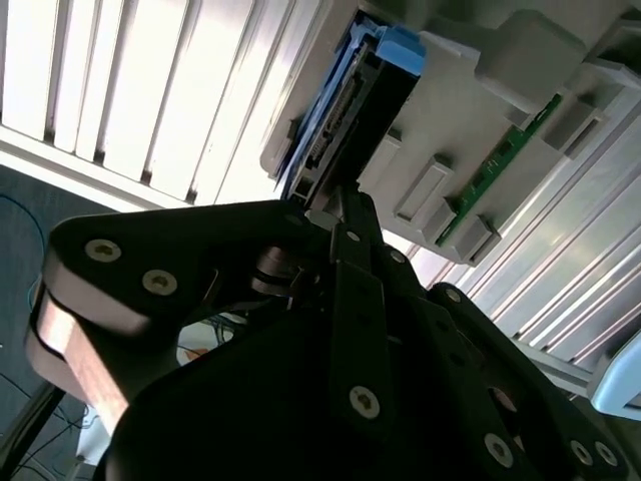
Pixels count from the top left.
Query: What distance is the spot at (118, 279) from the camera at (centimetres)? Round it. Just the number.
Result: 7
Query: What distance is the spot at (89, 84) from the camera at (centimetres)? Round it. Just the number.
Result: 29
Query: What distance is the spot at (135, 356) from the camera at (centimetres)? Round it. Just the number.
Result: 7
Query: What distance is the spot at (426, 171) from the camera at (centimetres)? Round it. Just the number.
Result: 31
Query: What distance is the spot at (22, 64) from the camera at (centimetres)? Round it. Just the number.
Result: 29
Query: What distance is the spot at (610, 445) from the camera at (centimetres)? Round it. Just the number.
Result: 9
